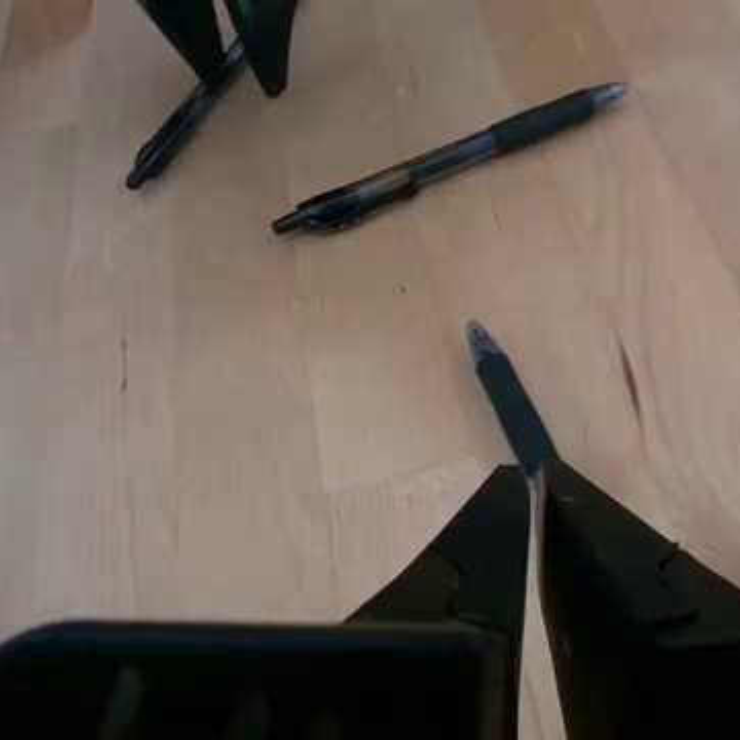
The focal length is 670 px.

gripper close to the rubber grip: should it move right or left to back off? left
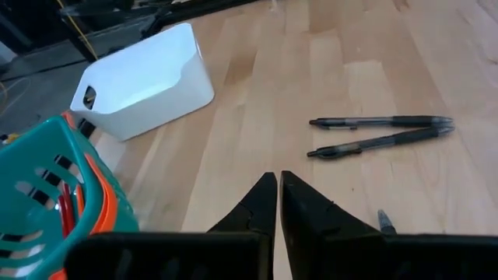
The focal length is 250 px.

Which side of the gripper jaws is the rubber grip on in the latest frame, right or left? right
